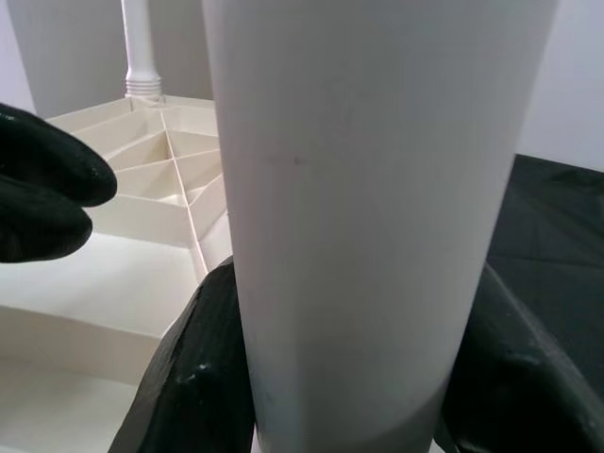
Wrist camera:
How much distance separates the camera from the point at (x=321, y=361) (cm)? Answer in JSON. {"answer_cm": 5.4}
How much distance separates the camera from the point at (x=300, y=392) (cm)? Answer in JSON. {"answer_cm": 5.7}
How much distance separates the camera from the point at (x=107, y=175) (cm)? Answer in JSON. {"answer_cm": 14.4}
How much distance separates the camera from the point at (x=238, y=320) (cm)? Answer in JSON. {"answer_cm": 6.2}
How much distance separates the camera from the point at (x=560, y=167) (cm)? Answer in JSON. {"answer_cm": 49.3}
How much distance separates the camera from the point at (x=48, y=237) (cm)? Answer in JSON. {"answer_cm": 12.2}
